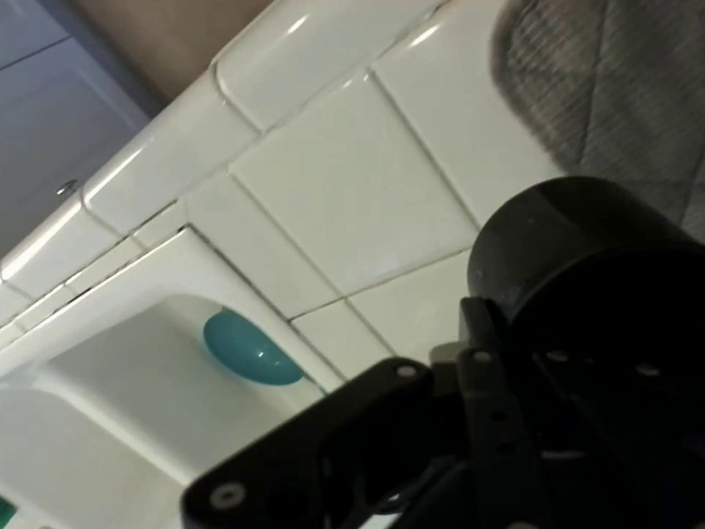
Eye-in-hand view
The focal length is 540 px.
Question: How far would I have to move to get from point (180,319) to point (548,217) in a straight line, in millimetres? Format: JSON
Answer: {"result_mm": 673}

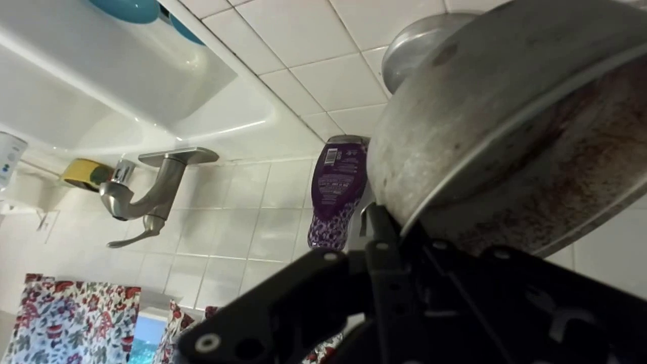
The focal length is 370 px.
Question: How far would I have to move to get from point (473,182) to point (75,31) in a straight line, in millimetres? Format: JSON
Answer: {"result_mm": 791}

